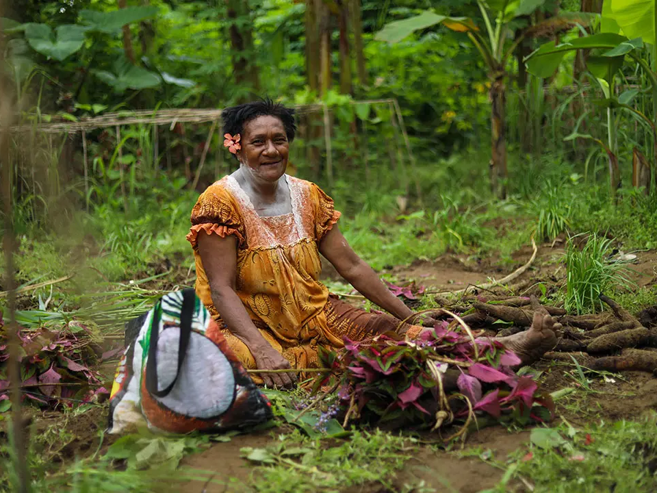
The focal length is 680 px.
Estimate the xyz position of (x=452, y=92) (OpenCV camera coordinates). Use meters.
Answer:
(1.72, -2.12, 9.42)

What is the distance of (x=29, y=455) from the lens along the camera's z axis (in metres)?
2.29

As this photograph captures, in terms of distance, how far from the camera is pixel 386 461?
7.37 ft

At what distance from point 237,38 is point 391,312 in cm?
604

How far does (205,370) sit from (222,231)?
31.8 inches

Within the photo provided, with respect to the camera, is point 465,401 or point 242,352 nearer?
point 465,401

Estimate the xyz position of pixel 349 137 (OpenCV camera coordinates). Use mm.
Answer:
(240, -1250, 7849)

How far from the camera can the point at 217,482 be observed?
6.94ft

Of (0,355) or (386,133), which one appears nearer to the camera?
(0,355)

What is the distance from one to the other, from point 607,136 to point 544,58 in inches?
42.0

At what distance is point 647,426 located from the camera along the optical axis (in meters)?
2.30

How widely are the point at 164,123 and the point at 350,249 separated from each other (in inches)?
171

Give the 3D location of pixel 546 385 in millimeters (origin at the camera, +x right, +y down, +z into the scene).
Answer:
(893, 570, 2795)

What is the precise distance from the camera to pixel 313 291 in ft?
10.9

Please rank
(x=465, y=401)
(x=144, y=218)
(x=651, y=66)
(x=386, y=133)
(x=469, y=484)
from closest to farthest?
1. (x=469, y=484)
2. (x=465, y=401)
3. (x=651, y=66)
4. (x=144, y=218)
5. (x=386, y=133)

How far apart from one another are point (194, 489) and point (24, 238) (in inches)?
152

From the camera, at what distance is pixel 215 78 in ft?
28.7

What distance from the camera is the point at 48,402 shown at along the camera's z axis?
9.34 feet

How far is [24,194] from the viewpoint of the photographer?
5.70m

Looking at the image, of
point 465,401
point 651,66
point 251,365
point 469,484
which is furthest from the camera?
point 651,66

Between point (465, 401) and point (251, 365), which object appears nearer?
point (465, 401)

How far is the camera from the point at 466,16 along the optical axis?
749 centimetres

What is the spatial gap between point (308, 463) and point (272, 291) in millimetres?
1095
